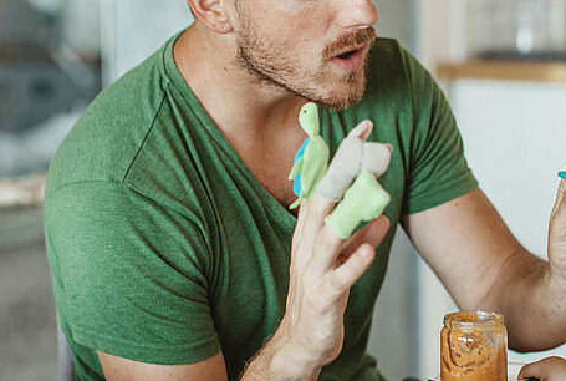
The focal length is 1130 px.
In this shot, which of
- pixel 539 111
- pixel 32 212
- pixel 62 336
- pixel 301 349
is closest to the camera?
pixel 301 349

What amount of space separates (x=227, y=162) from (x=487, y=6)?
2161 mm

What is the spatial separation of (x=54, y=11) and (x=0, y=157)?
0.35 meters

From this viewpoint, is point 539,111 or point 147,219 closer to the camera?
point 147,219

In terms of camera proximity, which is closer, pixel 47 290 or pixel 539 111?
pixel 47 290

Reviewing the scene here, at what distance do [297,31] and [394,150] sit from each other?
25 cm

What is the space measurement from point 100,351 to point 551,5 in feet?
8.54

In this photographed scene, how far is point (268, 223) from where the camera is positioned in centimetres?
143

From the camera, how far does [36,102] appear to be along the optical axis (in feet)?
8.24

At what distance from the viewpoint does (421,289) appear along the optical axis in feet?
10.6

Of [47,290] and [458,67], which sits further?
[458,67]

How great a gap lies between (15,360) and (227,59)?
1.15 m

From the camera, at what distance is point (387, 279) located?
3113mm

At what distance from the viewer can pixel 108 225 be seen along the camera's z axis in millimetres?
1305

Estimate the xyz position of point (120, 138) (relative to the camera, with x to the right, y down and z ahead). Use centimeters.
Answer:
(-19, -6, 137)

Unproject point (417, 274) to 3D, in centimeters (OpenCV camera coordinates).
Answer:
(39, 24, 323)

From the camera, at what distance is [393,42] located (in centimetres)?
171

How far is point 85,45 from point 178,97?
4.02 ft

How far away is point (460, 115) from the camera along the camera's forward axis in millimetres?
3165

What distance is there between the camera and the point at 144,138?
138cm

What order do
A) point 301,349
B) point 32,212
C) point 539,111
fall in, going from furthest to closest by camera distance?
point 539,111, point 32,212, point 301,349

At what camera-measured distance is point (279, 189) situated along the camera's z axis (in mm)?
1503

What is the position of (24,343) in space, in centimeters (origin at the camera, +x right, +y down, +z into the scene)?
(-54, 32, 241)
